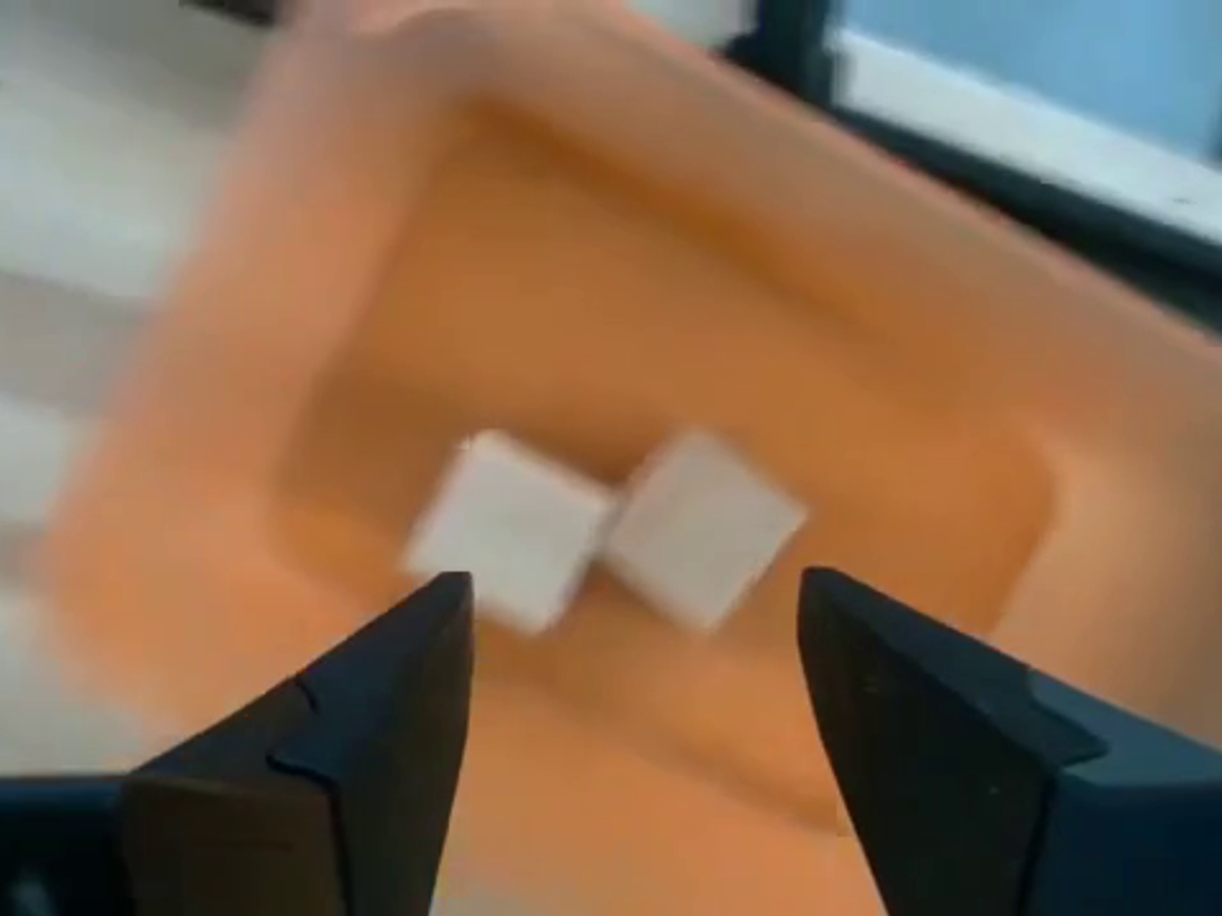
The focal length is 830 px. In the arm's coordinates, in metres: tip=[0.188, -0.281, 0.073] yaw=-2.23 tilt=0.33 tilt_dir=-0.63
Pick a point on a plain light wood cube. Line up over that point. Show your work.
Plain light wood cube: pixel (514, 521)
Spot straight below the gripper: (619, 541)
Error right in the picture ≈ -0.021 m
Error up in the picture ≈ 0.005 m
Picture right, in the arm's axes = (cos(yaw), sin(yaw)) = (cos(-2.23), sin(-2.23)) = (-0.612, -0.790)
Picture up, in the arm's axes = (-sin(yaw), cos(yaw)) = (0.790, -0.612)
Move = error right × picture right + error up × picture up = -0.021 × (-0.612, -0.790) + 0.005 × (0.790, -0.612) = (0.017, 0.014) m
Target = tip + move = (0.188, -0.281) + (0.017, 0.014) = (0.205, -0.267) m
Length of the move = √(0.017² + 0.014²) = 0.022 m
Lined up to begin with (within 0.02 m)? 0.022 ≥ 0.02, so no
